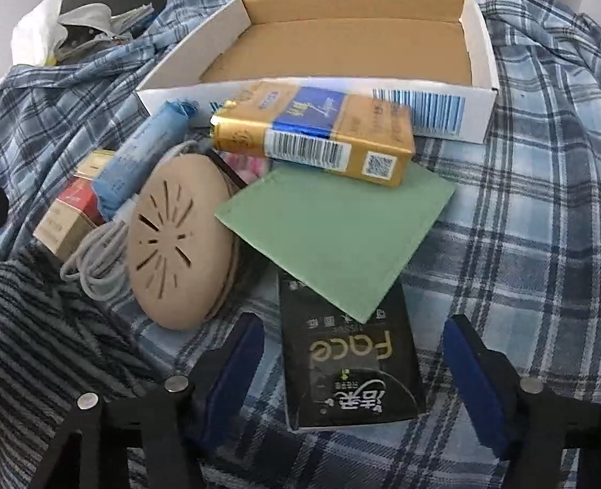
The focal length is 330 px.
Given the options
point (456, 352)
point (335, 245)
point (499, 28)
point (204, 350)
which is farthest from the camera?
point (499, 28)

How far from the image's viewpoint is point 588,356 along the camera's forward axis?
94 mm

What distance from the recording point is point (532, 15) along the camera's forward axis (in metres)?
0.20

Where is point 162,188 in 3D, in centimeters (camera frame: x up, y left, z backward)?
(2.6, 6.8, -14.9)

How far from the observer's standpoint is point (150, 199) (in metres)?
0.15

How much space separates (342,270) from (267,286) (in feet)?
0.17

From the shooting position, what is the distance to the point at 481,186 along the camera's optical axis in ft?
0.49

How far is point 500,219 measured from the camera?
13.9cm

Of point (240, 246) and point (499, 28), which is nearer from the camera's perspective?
point (240, 246)

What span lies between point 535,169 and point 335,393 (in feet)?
0.52

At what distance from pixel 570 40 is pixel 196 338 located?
0.36 m

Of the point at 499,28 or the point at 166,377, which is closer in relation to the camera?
the point at 166,377

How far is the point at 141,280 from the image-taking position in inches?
5.96

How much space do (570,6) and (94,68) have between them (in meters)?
1.44

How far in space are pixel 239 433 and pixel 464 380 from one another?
3.71 inches

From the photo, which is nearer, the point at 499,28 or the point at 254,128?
the point at 254,128

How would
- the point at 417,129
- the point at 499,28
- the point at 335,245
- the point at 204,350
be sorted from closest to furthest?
the point at 335,245 → the point at 204,350 → the point at 417,129 → the point at 499,28

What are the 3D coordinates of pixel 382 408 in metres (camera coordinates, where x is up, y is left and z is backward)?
(-0.055, -0.025, -0.097)

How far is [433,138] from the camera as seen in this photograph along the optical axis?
0.17m

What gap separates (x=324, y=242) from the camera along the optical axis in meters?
0.12

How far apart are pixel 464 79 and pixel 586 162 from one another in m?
0.11

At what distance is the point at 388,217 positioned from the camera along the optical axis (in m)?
0.13

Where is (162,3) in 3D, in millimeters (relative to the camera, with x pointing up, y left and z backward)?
(694, 444, -719)
